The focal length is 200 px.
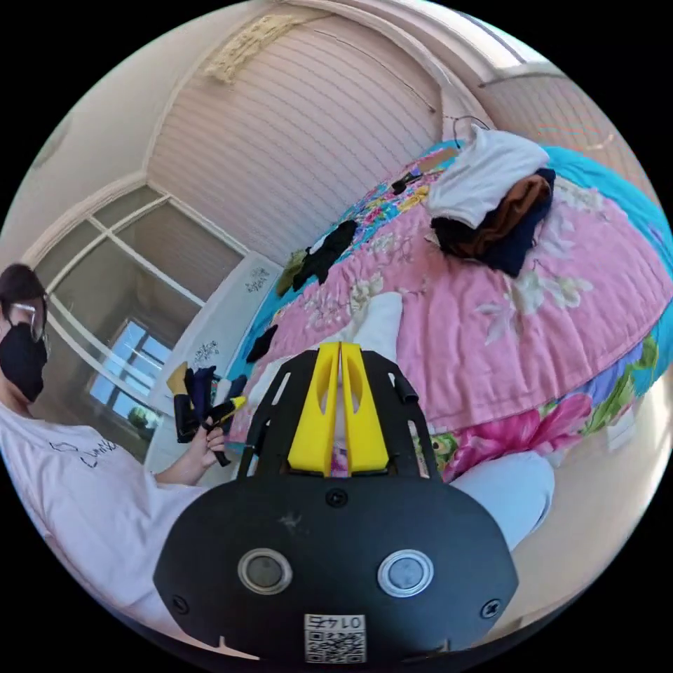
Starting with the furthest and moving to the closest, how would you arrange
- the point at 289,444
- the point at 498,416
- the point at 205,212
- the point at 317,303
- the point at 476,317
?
the point at 205,212, the point at 317,303, the point at 476,317, the point at 498,416, the point at 289,444

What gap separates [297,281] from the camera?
1456 millimetres

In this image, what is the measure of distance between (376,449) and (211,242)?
3.079m

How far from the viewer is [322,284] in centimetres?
104.7

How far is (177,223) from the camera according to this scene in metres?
1.888

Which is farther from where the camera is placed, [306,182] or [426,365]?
[306,182]

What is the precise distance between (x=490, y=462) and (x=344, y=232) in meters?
1.398

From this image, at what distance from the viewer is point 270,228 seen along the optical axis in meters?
2.127

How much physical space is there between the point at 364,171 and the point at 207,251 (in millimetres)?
2289

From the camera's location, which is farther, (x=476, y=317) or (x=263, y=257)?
(x=263, y=257)

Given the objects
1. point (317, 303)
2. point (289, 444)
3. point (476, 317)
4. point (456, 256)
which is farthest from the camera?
point (317, 303)

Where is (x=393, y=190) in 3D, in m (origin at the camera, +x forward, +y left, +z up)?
(1.132, -0.426, 1.091)

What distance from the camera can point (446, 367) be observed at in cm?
32.0

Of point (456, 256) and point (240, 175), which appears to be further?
point (240, 175)

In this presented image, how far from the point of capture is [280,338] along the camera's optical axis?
3.511ft

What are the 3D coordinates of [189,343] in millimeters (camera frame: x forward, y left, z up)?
(1448, 1264, -13)

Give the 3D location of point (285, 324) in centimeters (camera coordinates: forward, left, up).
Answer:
(112.6, 28.5, 10.2)

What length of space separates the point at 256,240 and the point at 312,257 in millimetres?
1330

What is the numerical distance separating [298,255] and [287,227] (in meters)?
0.729

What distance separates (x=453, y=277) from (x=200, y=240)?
3.048 metres

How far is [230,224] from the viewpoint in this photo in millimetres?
2085

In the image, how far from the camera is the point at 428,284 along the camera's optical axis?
45.7 cm

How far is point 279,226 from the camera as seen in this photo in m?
2.095
